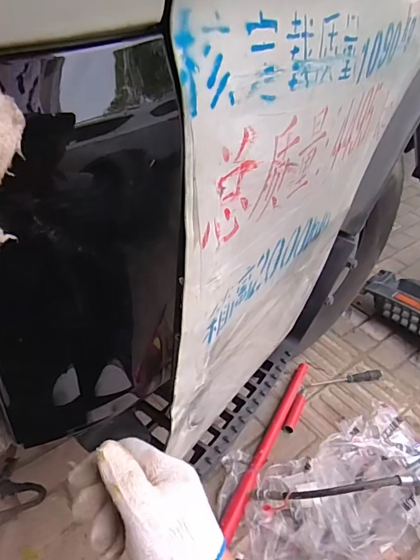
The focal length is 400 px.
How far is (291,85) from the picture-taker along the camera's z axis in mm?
276

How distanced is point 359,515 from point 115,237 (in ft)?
2.637

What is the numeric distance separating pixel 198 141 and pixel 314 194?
24.6 centimetres

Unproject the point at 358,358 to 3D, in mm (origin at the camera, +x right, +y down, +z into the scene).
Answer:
(500, 265, 1355)

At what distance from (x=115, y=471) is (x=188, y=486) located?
6.0 centimetres

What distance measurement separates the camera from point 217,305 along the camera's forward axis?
1.081 feet

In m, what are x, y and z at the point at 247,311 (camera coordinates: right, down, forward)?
(0.041, 0.033, 0.429)

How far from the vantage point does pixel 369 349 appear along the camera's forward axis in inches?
55.14

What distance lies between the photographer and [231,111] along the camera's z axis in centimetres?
23.3

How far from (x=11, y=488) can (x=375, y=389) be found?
3.531 feet

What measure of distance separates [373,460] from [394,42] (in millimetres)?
928

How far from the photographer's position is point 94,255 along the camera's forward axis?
1.023 feet

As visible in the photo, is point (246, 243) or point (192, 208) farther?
point (246, 243)

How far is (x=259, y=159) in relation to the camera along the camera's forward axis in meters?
0.276

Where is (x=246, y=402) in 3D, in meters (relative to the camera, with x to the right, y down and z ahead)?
(0.056, 0.190, 0.621)

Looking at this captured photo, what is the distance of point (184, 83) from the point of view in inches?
7.96

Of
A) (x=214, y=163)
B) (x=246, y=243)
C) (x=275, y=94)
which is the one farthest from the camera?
(x=246, y=243)

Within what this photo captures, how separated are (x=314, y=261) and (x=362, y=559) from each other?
1.987 feet

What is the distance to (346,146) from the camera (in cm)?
46.0

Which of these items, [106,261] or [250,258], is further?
[250,258]

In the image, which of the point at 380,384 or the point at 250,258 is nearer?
the point at 250,258

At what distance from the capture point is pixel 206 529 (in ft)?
1.022

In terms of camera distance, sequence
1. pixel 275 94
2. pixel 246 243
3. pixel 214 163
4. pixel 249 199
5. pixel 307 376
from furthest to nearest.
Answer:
pixel 307 376, pixel 246 243, pixel 249 199, pixel 275 94, pixel 214 163
